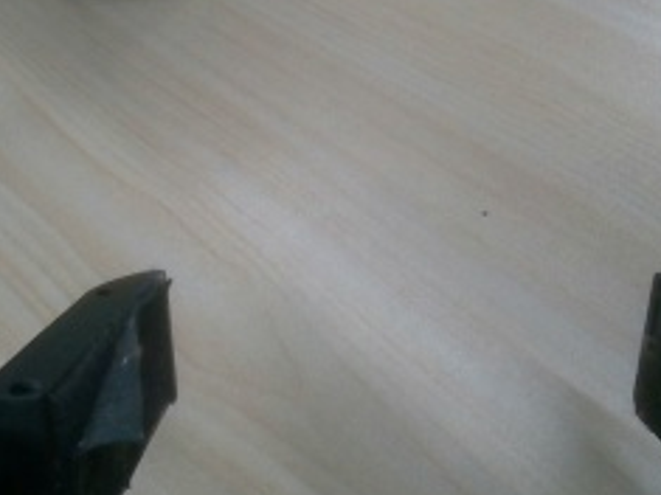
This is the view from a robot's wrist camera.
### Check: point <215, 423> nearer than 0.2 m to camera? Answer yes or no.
yes

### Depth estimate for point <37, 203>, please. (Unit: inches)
Approximately 6 in.

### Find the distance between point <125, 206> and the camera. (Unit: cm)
The camera is 16 cm from point <125, 206>.

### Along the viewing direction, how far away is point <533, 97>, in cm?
The camera is 16 cm from point <533, 97>.

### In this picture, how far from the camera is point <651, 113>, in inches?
About 6 in.

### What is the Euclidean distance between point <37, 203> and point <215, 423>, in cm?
The distance is about 8 cm.

